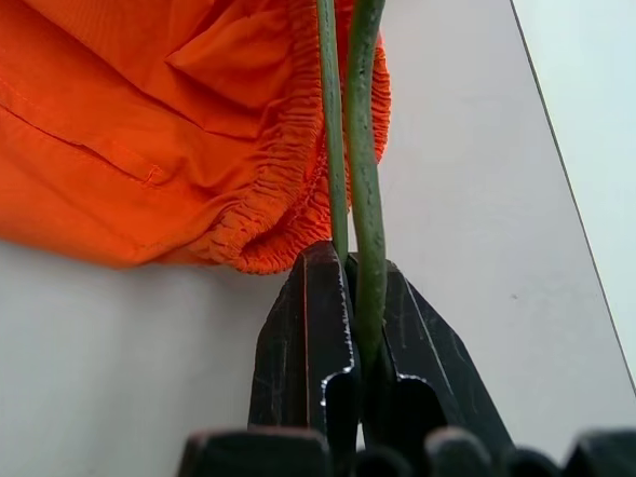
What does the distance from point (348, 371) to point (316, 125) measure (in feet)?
0.23

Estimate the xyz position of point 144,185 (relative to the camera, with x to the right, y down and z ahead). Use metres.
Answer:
(-0.053, -0.016, 0.129)

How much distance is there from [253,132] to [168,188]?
0.102 feet

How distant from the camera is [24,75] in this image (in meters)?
0.14

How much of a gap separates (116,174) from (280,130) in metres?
0.05

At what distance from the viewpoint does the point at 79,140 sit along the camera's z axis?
0.13 m

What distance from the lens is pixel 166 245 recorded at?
121 mm

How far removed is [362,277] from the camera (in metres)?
0.07

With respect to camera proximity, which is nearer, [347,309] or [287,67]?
[347,309]

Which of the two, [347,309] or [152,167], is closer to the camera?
[347,309]

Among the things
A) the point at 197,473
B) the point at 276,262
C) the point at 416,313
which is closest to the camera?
the point at 197,473

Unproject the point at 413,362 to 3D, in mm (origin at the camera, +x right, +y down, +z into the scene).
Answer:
(13, 18, 61)

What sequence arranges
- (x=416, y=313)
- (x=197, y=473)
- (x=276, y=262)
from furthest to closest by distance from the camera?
(x=276, y=262)
(x=416, y=313)
(x=197, y=473)

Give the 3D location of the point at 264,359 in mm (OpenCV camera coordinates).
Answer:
(-8, 17, 61)

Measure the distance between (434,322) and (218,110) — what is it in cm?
9.9

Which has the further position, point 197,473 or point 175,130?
point 175,130

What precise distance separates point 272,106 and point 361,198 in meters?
0.07

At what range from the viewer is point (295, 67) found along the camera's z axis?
11.5 centimetres

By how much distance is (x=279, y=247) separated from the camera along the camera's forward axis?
0.372 ft

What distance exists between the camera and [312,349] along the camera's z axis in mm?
61

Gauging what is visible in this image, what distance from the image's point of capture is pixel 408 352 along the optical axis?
0.204ft

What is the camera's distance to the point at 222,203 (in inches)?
4.70

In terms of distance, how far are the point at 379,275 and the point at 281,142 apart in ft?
0.20
